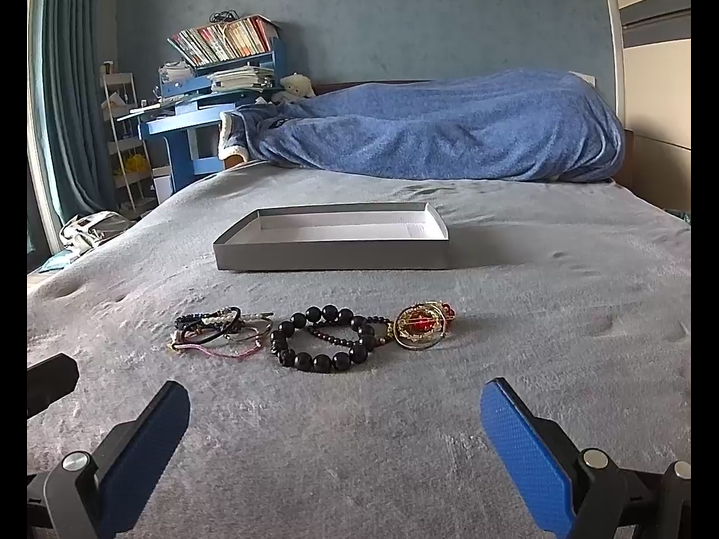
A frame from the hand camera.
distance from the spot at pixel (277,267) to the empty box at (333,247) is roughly 7.6 centimeters
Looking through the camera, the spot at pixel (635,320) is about 29.5 centimeters away.
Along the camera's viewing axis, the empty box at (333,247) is 42.5 centimeters out.
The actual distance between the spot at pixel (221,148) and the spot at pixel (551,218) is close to 108.8 centimeters.
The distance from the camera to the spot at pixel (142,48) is 181.2 centimeters.
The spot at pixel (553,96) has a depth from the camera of 97.7 centimeters.
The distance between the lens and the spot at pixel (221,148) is 119.9 centimeters.
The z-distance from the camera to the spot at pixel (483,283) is 39.6 centimeters.
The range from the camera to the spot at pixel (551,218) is 63.9 centimeters.
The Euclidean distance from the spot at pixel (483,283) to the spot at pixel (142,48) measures 262.6 centimeters.
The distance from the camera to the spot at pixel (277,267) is 44.1 centimeters.
